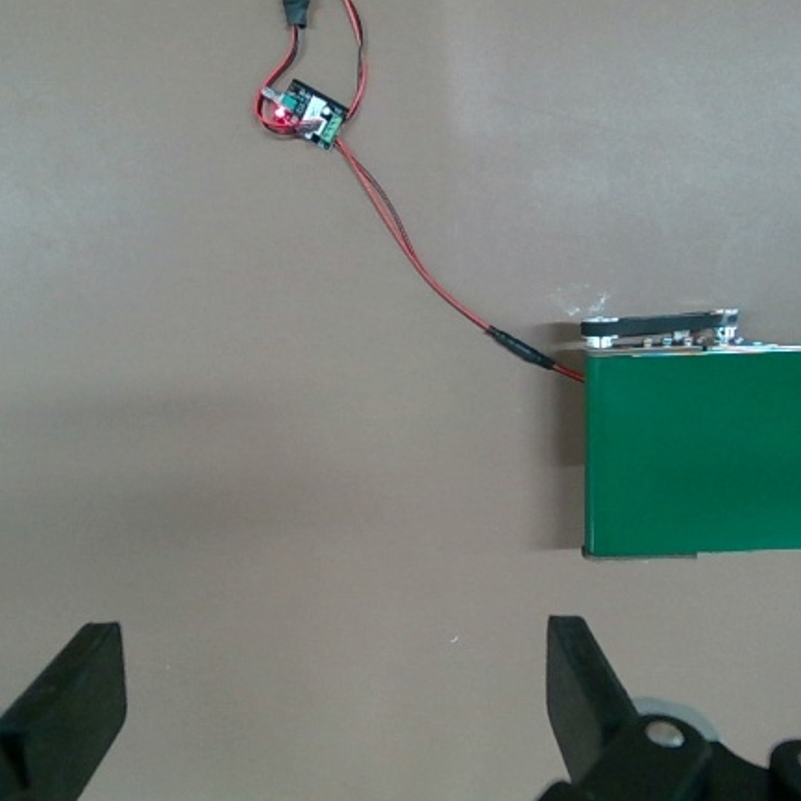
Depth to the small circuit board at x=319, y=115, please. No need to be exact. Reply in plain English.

From the lens, the small circuit board at x=319, y=115 is about 0.54 meters away.

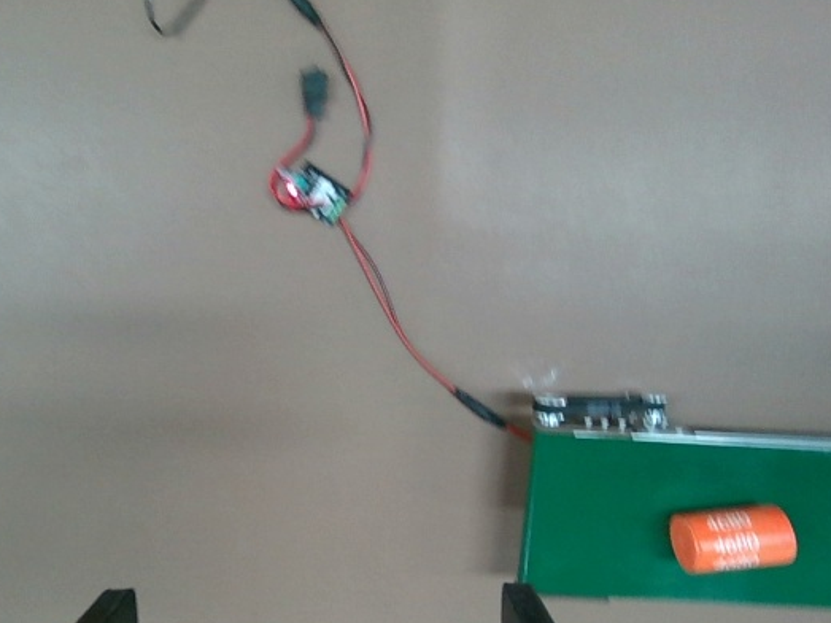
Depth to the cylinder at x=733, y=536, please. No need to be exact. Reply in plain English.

From the lens, the cylinder at x=733, y=536 is about 0.50 meters away.

